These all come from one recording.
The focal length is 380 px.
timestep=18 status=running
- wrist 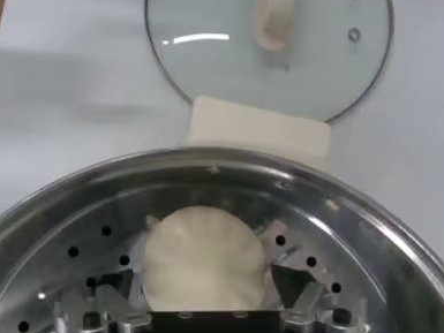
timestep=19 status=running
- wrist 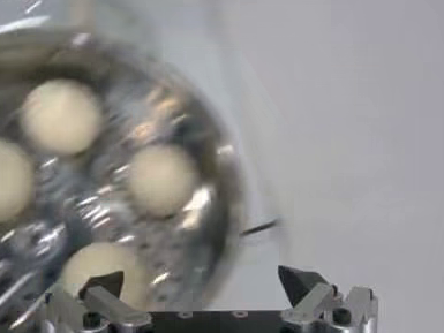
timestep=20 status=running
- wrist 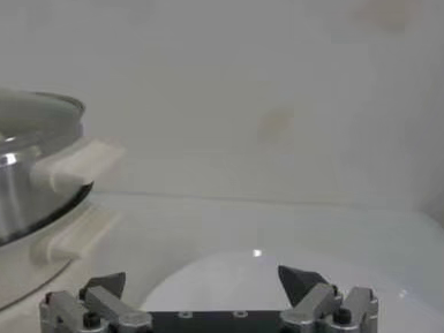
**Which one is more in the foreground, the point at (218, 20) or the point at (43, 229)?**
The point at (43, 229) is nearer the lens.

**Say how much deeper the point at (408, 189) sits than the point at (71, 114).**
Around 34.6 centimeters deeper.

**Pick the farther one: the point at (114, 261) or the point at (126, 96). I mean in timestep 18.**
The point at (126, 96) is more distant.

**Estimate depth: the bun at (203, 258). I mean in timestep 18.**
About 22.6 centimeters.

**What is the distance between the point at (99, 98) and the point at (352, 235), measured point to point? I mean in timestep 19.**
Best guess: 35.5 centimeters.

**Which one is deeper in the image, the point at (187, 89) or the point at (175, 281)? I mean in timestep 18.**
The point at (187, 89), by depth.

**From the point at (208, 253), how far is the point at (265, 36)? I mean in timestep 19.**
Roughly 44.9 centimeters in a straight line.

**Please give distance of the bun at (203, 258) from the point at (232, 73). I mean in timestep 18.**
About 25.5 centimeters apart.

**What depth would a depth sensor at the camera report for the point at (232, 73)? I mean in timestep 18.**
Maybe 42.6 centimeters.

